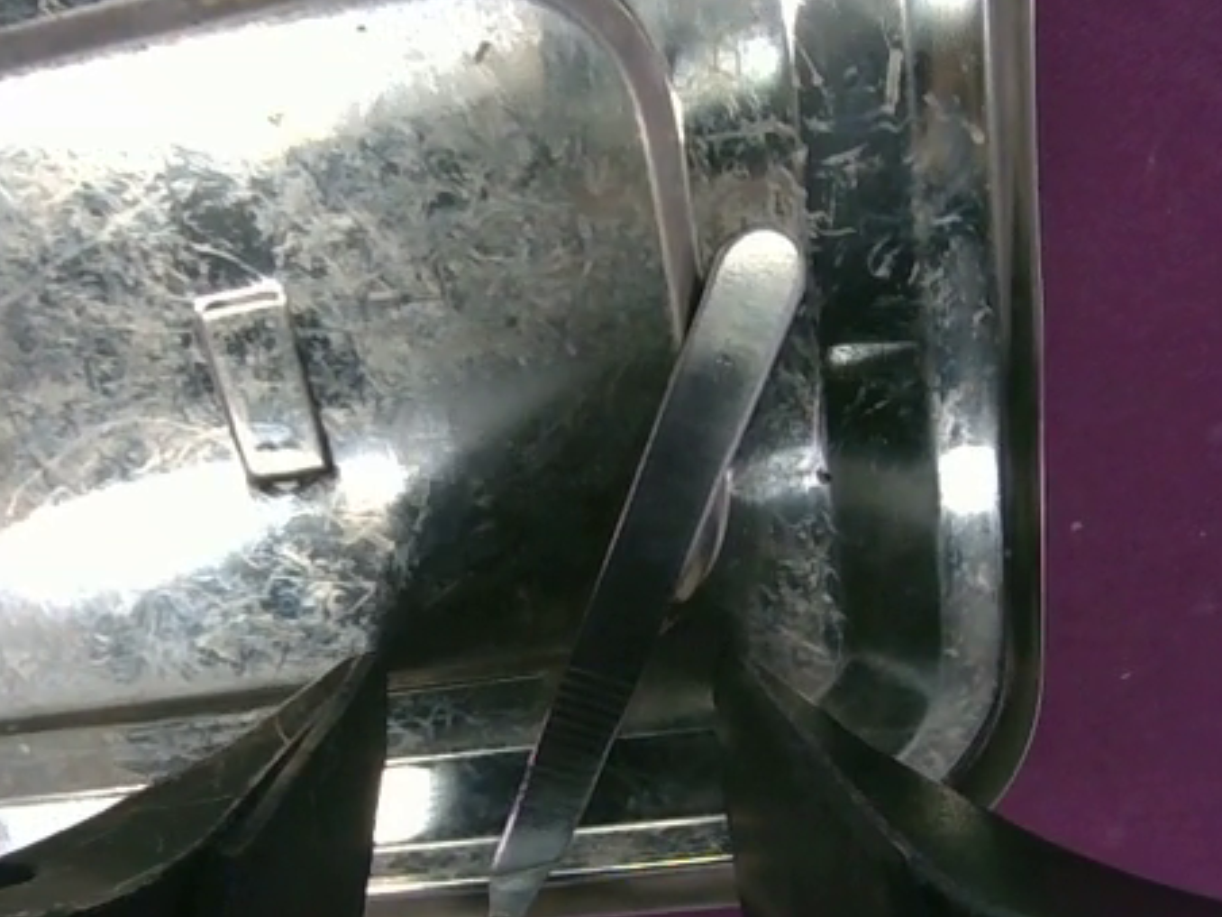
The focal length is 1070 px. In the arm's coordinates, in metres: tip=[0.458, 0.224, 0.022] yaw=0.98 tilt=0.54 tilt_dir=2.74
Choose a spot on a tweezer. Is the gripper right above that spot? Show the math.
Tweezer: pixel (750, 293)
Spot straight below the gripper: (550, 680)
Error right in the picture ≈ 0.024 m
Error up in the picture ≈ 0.054 m
Picture right, in the arm's axes = (cos(yaw), sin(yaw)) = (cos(0.98), sin(0.98)) = (0.557, 0.830)
Picture up, in the arm's axes = (-sin(yaw), cos(yaw)) = (-0.830, 0.557)
Move = error right × picture right + error up × picture up = 0.024 × (0.557, 0.830) + 0.054 × (-0.830, 0.557) = (-0.031, 0.050) m
Target = tip + move = (0.458, 0.224) + (-0.031, 0.050) = (0.427, 0.274) m
Length of the move = √((-0.031)² + 0.050²) = 0.059 m
Lined up (within 0.02 m)? 0.059 ≥ 0.02, so no
